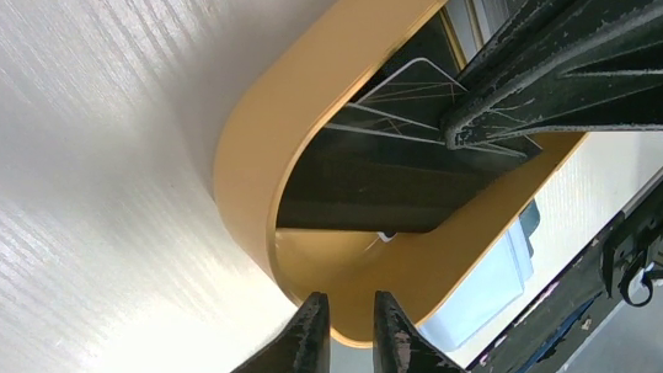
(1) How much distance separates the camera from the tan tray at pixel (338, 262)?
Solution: 20.7 centimeters
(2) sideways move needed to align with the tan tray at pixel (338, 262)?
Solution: Left 0.5 centimeters
